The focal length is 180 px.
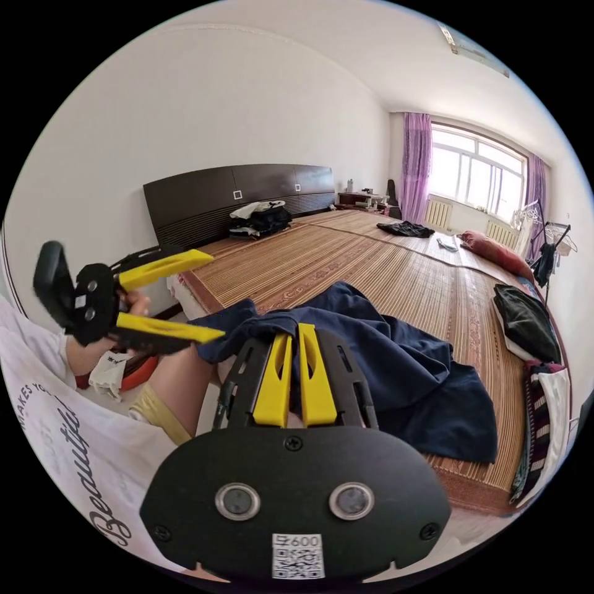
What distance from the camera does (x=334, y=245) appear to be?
1.230m

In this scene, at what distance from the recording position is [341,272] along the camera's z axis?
3.066 ft

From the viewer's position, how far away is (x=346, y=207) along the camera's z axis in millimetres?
2628

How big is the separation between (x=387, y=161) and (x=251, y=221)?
4.662m

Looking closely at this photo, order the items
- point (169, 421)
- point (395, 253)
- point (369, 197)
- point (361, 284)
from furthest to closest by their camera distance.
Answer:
point (369, 197), point (395, 253), point (361, 284), point (169, 421)

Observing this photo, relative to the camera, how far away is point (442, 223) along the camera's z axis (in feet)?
11.053

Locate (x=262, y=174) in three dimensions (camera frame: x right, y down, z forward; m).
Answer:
(-0.418, -1.513, 1.697)

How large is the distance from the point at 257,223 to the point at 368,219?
1.345m

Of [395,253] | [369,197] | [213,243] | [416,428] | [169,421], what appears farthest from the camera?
[369,197]

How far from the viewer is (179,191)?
48.24 inches

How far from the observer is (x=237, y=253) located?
4.038 ft

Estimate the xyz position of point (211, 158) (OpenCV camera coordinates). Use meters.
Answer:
(-0.883, -1.486, 1.285)

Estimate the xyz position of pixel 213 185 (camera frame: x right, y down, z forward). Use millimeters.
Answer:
(-864, -1207, 1412)

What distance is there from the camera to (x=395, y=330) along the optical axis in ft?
1.723

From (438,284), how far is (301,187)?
213.8 cm

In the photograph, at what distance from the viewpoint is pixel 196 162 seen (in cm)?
120.7

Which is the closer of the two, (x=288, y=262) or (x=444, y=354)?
(x=444, y=354)

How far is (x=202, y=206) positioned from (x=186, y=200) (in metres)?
0.173

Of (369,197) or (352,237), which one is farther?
(369,197)

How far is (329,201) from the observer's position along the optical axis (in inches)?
102.42

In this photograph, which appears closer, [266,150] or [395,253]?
[395,253]

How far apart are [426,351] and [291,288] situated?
62.6 centimetres

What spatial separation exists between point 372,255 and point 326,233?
0.531m
